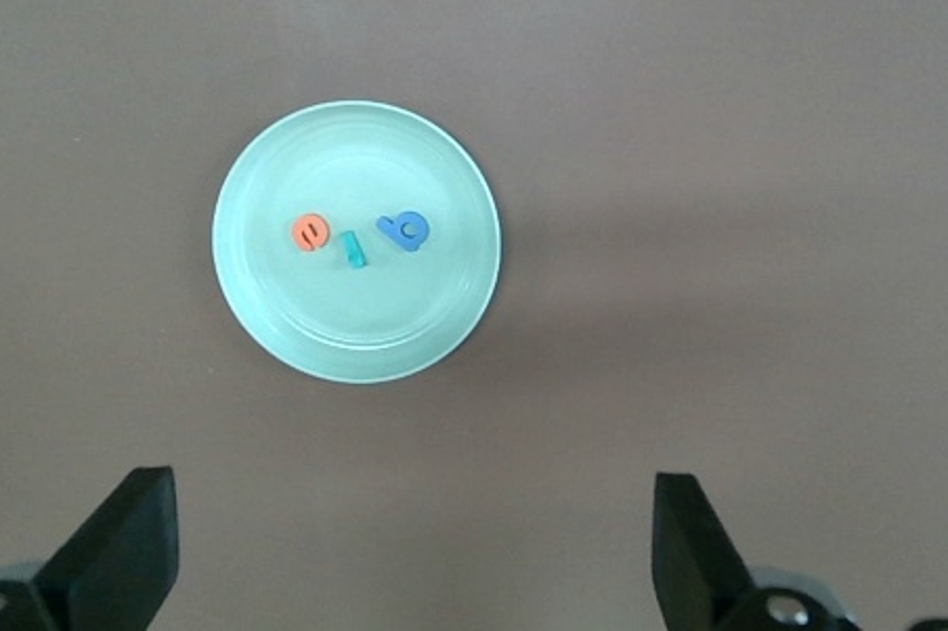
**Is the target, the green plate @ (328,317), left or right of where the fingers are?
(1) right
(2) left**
2

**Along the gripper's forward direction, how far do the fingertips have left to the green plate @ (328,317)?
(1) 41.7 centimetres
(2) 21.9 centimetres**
1

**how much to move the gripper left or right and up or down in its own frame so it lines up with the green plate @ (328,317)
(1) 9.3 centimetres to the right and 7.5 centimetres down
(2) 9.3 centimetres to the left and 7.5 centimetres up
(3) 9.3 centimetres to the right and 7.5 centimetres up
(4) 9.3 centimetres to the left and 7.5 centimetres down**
4

